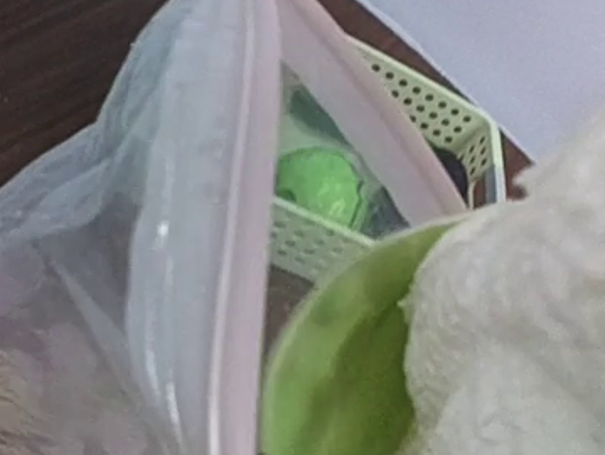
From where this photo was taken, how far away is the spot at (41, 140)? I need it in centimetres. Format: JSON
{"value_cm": 39.2}

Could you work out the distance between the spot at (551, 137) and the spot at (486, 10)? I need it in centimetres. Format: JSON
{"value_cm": 18.4}

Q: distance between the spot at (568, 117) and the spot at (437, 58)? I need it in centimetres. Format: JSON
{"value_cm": 19.2}

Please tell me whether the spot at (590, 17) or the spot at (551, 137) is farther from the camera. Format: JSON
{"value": "spot at (551, 137)"}

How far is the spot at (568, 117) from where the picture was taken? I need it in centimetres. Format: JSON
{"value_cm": 66.5}

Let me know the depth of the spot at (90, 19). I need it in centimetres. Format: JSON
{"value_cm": 47.8}

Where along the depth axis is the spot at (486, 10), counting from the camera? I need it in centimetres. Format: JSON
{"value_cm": 65.1}

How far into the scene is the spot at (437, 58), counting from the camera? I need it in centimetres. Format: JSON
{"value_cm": 72.5}

